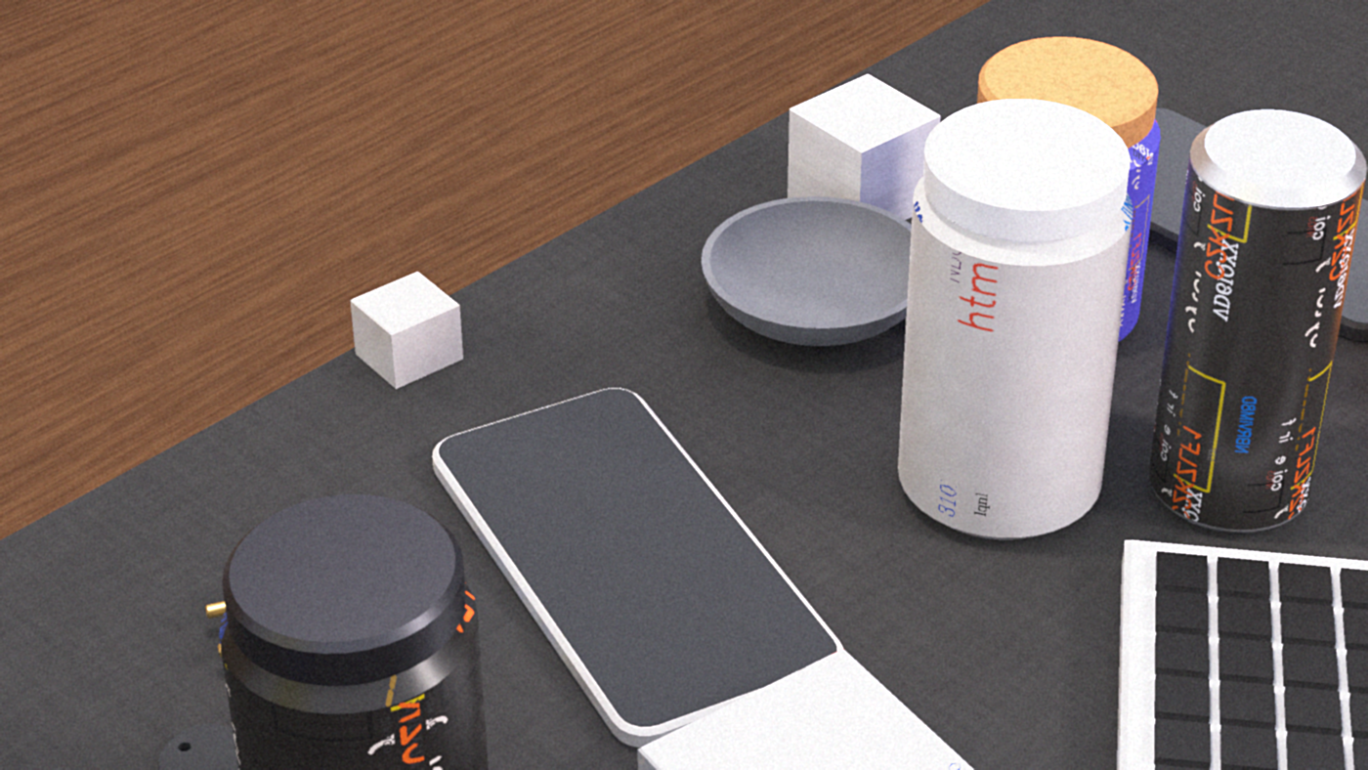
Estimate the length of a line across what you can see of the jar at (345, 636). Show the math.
Actual size ≈ 6.6 cm
Edges: (219, 645), (478, 627)
Apparent size = √((478 - 219)² + (645 - 627)²) = 260 px
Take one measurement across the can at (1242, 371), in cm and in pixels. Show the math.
Actual size ≈ 13.9 cm
Edges: (1216, 531), (1286, 111)
Apparent size = √((1286 - 1216)² + (531 - 111)²) = 426 px
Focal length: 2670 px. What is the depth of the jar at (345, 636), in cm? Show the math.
Distance = focal length × actual size / apparent size = 2670 × 6.6 / 260 = 67.8 cm
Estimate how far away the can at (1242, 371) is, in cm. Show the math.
Distance = focal length × actual size / apparent size = 2670 × 13.9 / 426 = 87.1 cm
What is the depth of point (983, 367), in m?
0.825
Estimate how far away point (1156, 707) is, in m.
0.784
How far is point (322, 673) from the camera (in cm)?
66.2
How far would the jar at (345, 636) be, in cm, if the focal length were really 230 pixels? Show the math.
Distance = focal length × actual size / apparent size = 230 × 6.6 / 260 = 5.8 cm
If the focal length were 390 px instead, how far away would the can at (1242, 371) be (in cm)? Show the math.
Distance = focal length × actual size / apparent size = 390 × 13.9 / 426 = 12.7 cm
